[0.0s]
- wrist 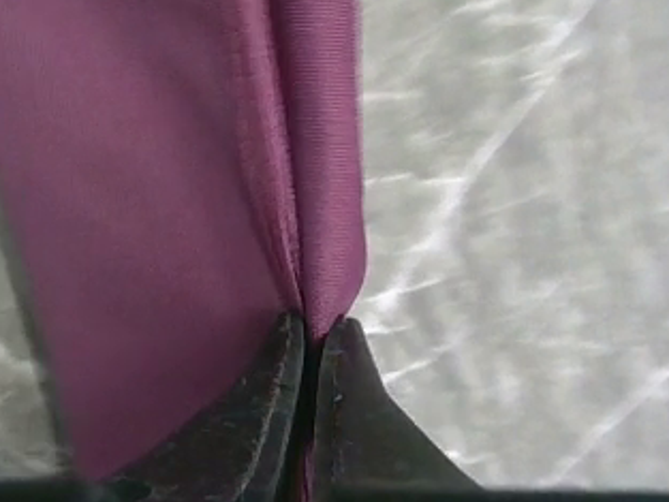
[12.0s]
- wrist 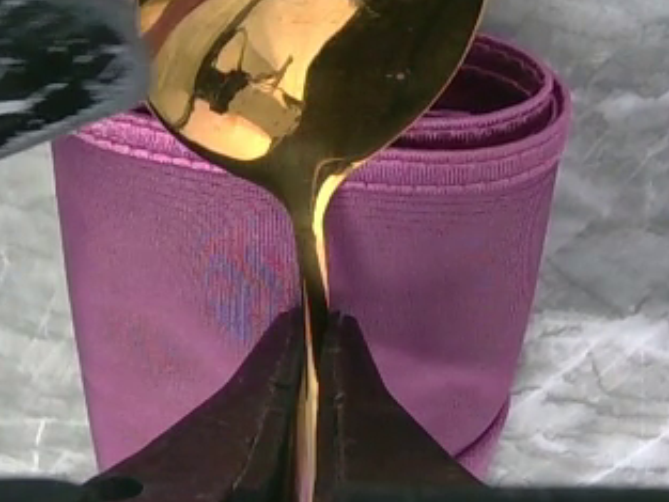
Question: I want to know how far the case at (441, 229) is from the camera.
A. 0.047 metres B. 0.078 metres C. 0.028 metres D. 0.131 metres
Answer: D. 0.131 metres

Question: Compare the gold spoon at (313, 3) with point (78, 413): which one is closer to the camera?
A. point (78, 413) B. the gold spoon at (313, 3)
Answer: B. the gold spoon at (313, 3)

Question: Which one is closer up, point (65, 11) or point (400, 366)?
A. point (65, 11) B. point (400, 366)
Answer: A. point (65, 11)

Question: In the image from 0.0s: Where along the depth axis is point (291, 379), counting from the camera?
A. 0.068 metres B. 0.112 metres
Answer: B. 0.112 metres

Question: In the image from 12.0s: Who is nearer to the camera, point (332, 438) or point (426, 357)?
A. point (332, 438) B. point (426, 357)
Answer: A. point (332, 438)

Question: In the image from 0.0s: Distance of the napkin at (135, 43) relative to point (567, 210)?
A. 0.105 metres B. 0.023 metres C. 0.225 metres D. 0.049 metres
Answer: C. 0.225 metres

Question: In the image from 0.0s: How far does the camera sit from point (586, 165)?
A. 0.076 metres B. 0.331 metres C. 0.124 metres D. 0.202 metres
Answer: B. 0.331 metres

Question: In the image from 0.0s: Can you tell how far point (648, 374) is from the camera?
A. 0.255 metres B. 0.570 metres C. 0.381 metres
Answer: C. 0.381 metres

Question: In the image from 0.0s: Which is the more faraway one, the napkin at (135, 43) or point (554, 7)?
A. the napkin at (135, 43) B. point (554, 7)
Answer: B. point (554, 7)

